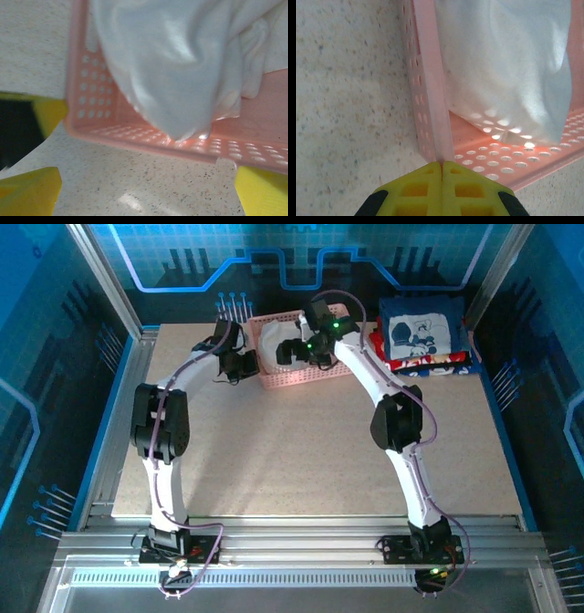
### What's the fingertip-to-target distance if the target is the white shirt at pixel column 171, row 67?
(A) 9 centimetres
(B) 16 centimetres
A

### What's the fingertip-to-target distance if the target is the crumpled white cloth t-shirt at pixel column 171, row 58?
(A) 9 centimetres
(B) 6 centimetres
A

